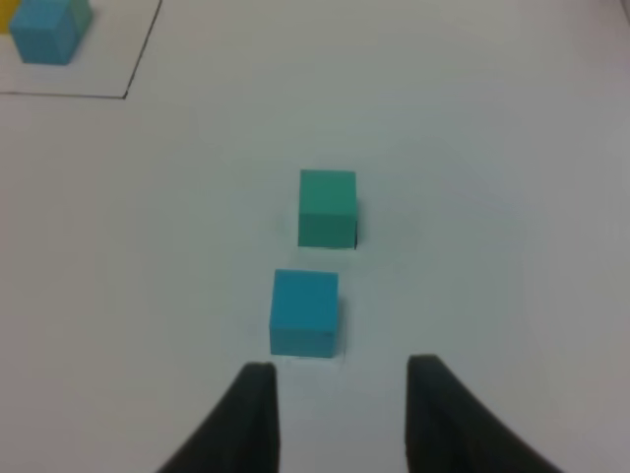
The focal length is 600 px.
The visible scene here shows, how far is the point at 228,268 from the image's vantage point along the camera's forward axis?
1.398 ft

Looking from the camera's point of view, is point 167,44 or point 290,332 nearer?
point 290,332

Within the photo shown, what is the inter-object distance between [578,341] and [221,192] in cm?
27.8

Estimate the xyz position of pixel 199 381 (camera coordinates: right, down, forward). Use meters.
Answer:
(-0.073, 0.089, 0.372)

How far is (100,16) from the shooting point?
1.987ft

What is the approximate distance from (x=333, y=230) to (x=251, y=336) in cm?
9.4

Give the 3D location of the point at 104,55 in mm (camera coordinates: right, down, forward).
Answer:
(-199, -170, 567)

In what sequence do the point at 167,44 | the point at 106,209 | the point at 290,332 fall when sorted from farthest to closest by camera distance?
1. the point at 167,44
2. the point at 106,209
3. the point at 290,332

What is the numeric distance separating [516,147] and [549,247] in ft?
0.356

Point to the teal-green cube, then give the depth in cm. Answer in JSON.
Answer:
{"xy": [327, 208], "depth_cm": 41.4}

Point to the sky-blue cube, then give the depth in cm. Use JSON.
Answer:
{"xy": [306, 311], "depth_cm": 36.5}

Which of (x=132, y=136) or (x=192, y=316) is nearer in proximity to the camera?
(x=192, y=316)

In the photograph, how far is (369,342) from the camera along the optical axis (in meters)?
0.396

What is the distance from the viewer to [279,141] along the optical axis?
509 mm

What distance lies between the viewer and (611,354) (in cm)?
40.0

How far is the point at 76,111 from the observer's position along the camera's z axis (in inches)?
20.37

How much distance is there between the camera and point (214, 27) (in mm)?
606

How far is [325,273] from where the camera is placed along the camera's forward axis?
0.382 m

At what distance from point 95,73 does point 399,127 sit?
0.279 metres
